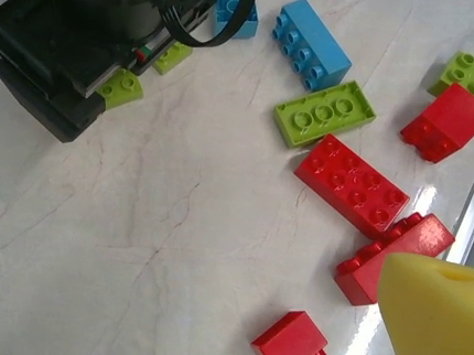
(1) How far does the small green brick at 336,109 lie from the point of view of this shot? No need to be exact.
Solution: roughly 301 mm
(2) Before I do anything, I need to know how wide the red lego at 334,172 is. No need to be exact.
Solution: roughly 35 mm
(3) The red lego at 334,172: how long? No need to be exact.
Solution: roughly 64 mm
